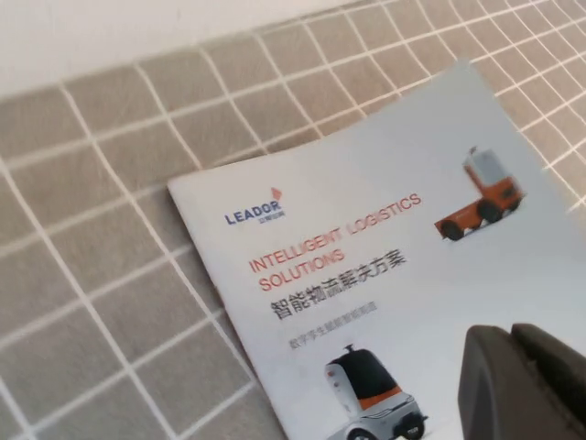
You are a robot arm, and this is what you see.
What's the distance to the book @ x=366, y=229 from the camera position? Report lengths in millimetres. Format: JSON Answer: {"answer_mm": 422}
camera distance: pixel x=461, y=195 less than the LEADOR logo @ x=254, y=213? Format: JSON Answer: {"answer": false}
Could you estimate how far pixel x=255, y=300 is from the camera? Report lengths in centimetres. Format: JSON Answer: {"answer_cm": 35}
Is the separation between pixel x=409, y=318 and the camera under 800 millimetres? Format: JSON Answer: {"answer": true}
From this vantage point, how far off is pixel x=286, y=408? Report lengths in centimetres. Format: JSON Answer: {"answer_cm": 32}
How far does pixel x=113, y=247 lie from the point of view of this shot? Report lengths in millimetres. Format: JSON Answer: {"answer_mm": 335}
